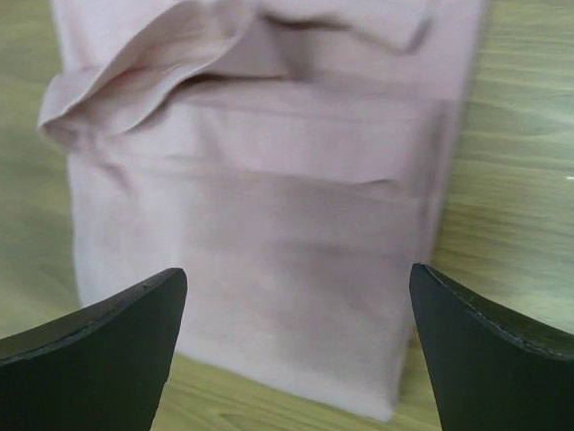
Q: How far should I advance the hand so its fingertips are level with the cloth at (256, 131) in m? Return JSON.
A: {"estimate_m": 0.082}
Q: Should you shift left or right to be lined up with the cloth? Return JSON.
A: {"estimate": "left"}
